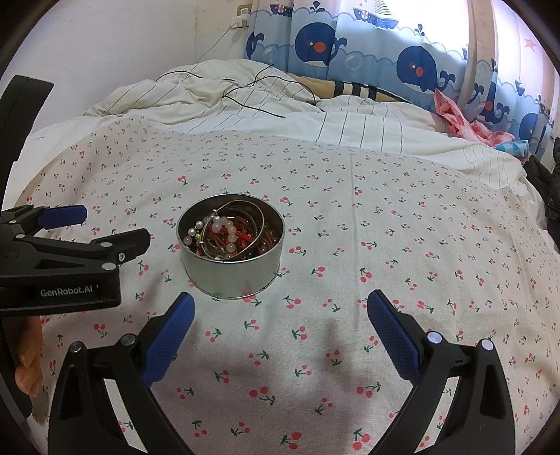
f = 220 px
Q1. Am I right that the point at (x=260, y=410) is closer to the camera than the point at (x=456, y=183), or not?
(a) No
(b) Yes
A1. b

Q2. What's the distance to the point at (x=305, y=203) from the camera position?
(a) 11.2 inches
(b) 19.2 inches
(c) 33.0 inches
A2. a

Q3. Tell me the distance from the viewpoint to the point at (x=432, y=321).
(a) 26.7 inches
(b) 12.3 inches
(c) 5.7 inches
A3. c

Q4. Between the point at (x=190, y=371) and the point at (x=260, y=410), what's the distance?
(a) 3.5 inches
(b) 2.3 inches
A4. b

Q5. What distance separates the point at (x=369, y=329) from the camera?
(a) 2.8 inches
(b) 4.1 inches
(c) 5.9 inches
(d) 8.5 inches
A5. c

